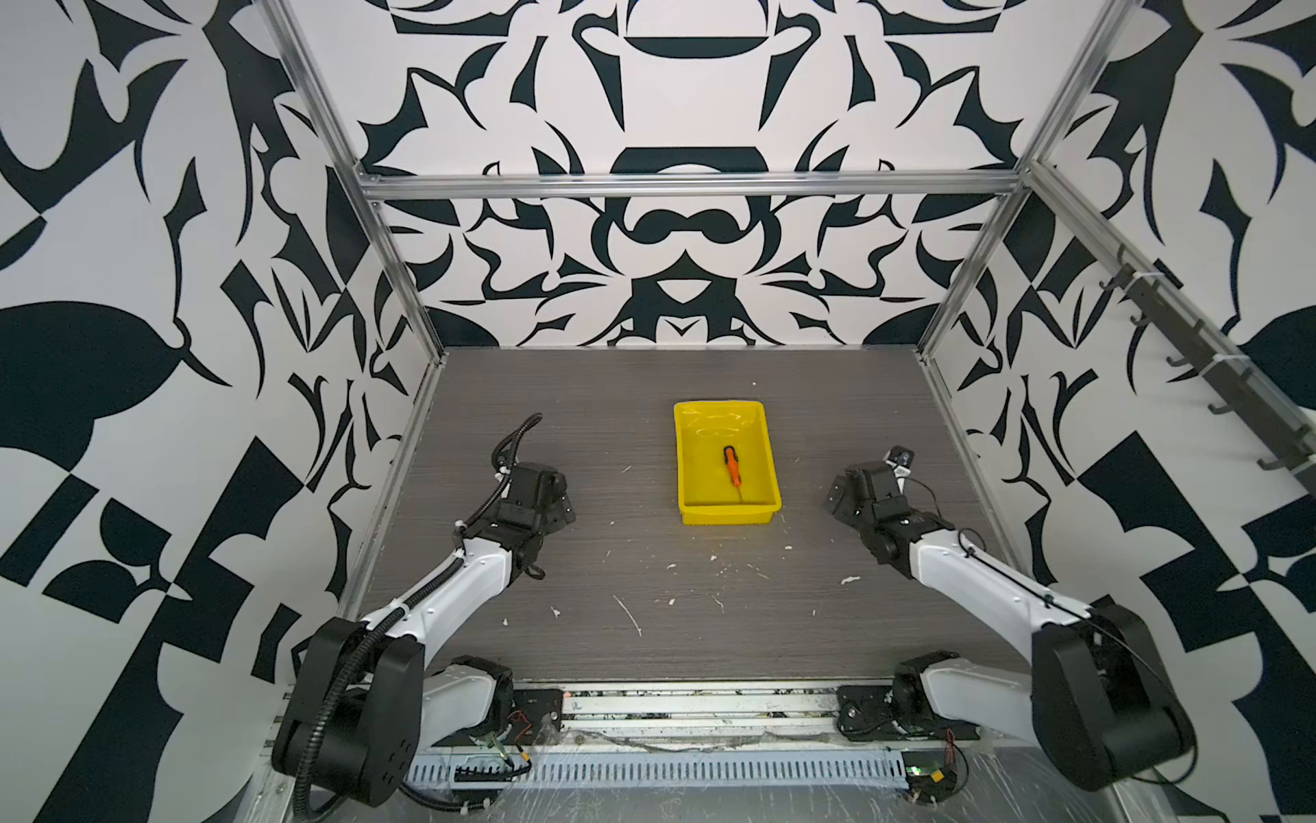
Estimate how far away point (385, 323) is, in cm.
106.6
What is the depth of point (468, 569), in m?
0.556
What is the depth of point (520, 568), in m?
0.647
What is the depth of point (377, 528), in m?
1.002
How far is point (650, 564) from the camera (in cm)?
90.5
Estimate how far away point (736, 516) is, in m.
0.932
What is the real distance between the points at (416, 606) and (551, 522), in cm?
33.8
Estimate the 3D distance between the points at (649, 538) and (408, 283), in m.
0.743
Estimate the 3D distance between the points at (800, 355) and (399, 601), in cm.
99.7
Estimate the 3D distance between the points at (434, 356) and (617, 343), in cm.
44.7
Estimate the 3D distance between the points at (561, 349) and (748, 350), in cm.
45.5
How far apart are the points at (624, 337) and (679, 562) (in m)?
0.578
